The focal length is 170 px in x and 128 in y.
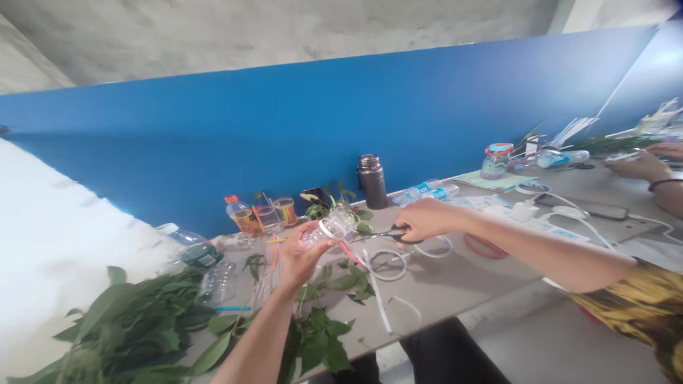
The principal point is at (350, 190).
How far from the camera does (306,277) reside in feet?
0.934

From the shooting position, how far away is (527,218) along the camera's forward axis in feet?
1.405

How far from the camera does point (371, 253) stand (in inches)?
17.21

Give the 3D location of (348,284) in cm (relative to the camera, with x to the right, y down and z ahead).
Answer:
(-0.5, 27.4, 37.0)

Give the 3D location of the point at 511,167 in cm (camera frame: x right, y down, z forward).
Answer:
(72.5, -13.8, 76.0)

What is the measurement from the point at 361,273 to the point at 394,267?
3.11 inches

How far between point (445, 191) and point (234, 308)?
2.352 ft

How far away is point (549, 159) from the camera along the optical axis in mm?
714

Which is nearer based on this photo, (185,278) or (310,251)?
(310,251)

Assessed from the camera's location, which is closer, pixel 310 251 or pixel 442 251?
pixel 310 251

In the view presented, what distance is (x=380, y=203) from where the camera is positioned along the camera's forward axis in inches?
24.67

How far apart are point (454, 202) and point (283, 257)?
619 mm

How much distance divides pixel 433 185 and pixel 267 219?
651 millimetres

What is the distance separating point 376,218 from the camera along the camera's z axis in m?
0.593

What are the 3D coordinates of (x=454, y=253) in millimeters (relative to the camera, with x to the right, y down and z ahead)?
(251, 204, 410)

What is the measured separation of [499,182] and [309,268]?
2.622ft

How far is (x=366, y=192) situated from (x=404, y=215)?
32.2 centimetres

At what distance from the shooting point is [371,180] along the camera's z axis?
0.565 metres

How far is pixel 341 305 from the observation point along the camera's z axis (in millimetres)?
334

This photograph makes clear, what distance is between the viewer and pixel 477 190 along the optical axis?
67.0cm
